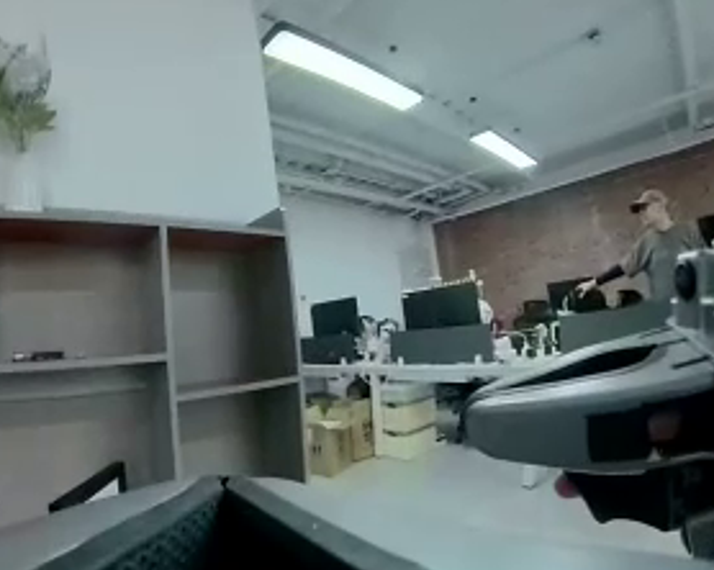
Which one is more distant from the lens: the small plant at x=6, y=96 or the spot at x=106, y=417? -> the spot at x=106, y=417
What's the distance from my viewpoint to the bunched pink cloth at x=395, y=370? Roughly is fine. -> not found
